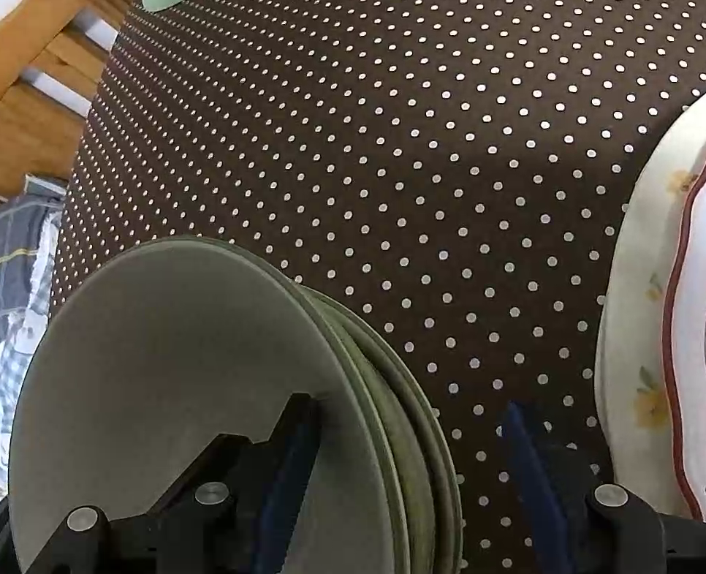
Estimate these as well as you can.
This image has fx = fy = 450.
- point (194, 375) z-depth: 133 millimeters.
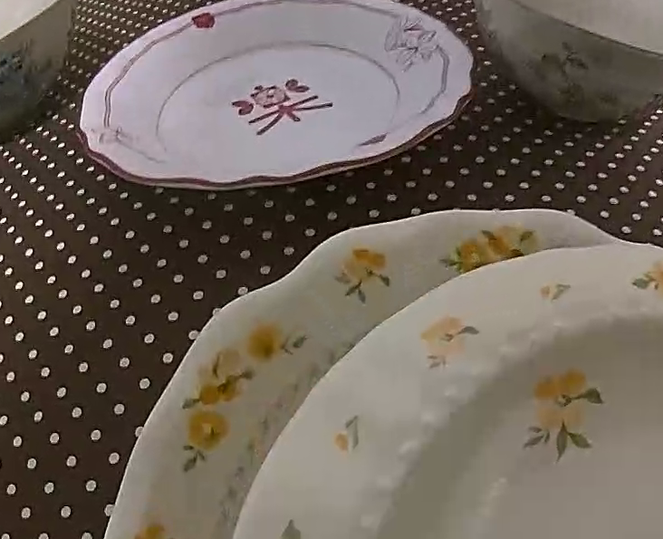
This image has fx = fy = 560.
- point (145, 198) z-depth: 230 millimeters.
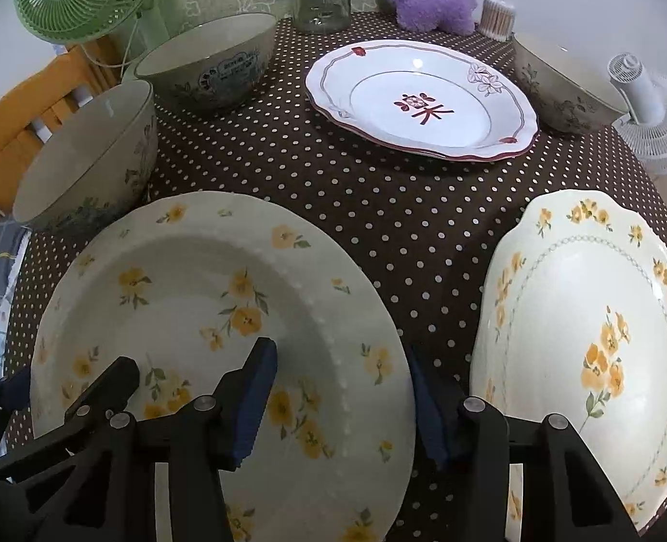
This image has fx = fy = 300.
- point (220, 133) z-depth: 205 millimeters.
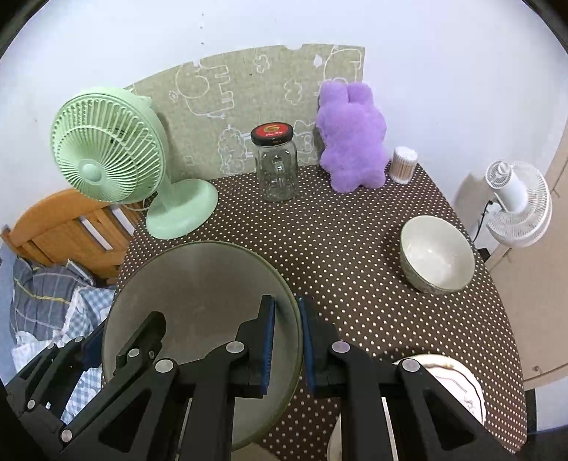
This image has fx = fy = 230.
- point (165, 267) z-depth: 136 millimeters.
